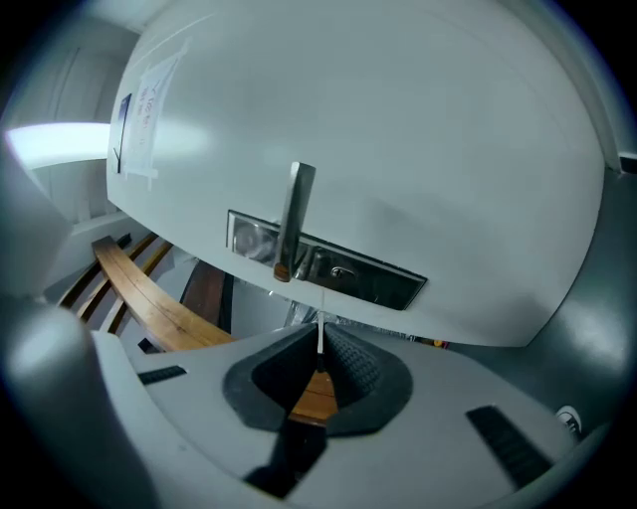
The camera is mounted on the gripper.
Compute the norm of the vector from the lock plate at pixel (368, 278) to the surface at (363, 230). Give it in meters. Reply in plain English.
Between the lock plate at pixel (368, 278) and the surface at (363, 230), the distance is 0.080 metres.
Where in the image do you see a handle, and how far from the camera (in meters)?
(296, 219), 0.139 metres
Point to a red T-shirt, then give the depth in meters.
I can't spot any red T-shirt.
